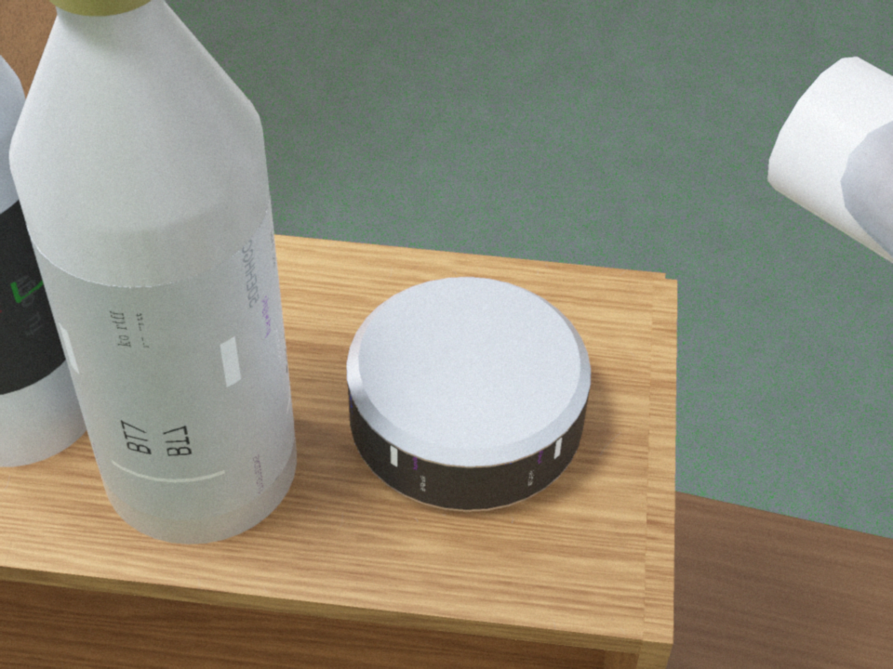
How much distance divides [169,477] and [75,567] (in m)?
0.054

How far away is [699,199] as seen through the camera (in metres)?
2.237

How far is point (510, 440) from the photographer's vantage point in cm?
45.7

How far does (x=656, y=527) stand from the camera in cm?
47.7

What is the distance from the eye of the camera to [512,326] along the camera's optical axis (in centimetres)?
48.9

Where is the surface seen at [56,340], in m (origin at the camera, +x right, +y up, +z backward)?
(-0.130, -0.002, -0.459)

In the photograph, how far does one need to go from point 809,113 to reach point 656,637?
212 mm

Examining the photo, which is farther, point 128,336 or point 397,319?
point 397,319

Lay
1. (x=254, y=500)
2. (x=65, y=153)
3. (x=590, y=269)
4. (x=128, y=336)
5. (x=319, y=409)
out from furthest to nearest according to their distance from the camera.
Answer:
(x=590, y=269), (x=319, y=409), (x=254, y=500), (x=128, y=336), (x=65, y=153)

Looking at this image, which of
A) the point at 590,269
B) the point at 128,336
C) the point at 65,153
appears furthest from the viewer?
the point at 590,269

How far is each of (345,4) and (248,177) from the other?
2.265 m

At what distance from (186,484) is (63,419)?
0.068 metres

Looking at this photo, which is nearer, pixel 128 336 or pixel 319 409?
pixel 128 336

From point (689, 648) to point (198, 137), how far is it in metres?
0.523

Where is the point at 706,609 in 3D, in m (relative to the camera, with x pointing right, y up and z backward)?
(0.150, -0.159, -0.796)

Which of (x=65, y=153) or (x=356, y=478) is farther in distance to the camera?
(x=356, y=478)

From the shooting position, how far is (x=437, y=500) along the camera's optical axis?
1.550 feet

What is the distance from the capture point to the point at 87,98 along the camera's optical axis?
1.122ft

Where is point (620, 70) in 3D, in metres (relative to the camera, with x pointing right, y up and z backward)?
(0.309, 0.468, -2.448)

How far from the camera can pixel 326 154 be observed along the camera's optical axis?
7.507 ft

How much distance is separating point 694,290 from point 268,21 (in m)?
0.957

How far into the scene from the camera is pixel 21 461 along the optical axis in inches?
19.17

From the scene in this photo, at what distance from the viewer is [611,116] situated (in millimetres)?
2366
